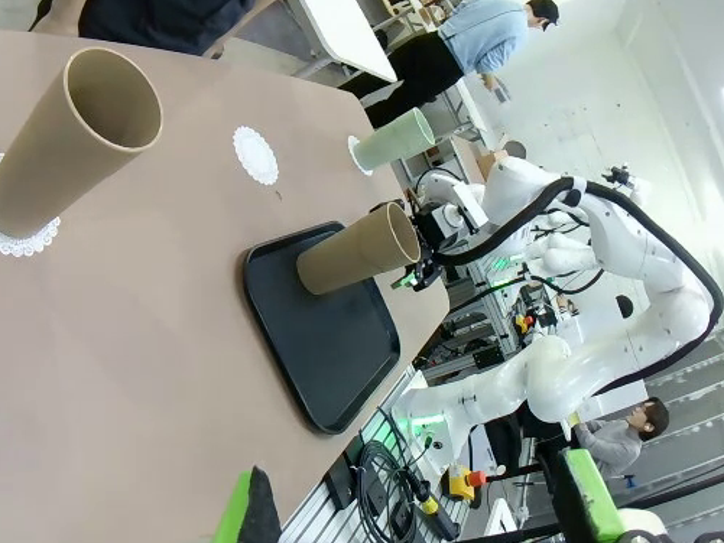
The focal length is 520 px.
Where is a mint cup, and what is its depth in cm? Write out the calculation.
Position in the image: (395, 139)
Opposite edges: (354, 159), (428, 125)
Size in the image = √((428 − 354)² + (159 − 125)²) = 81 px
Real size ≈ 17.2 cm
Depth = focal length × real size / size in the image = 520 × 17.2 / 81 = 110.4 cm
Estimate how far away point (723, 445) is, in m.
3.545
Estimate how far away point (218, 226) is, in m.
0.606
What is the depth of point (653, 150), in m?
4.296
